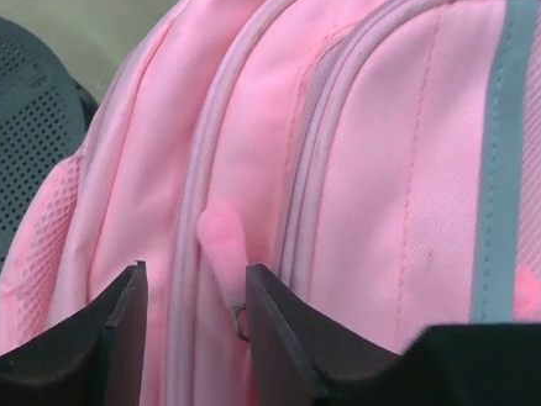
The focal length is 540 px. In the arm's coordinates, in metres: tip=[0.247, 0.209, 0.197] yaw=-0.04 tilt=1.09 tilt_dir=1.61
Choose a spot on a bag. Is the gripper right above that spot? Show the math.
Bag: at (394, 99)
Spot straight below the gripper: (201, 274)
Gap right in the image ≈ 0.057 m
Gap up in the image ≈ 0.047 m
Image right, in the arm's axes = (cos(yaw), sin(yaw)) = (cos(-0.04), sin(-0.04)) = (0.999, -0.040)
Image up, in the arm's axes = (-sin(yaw), cos(yaw)) = (0.040, 0.999)
Move = gap right × image right + gap up × image up = 0.057 × (0.999, -0.040) + 0.047 × (0.040, 0.999) = (0.059, 0.045) m
Goal = tip + move = (0.247, 0.209) + (0.059, 0.045) = (0.306, 0.254) m
Length of the move = √(0.059² + 0.045²) = 0.074 m
Lined up (within 0.02 m)? 0.074 ≥ 0.02, so no
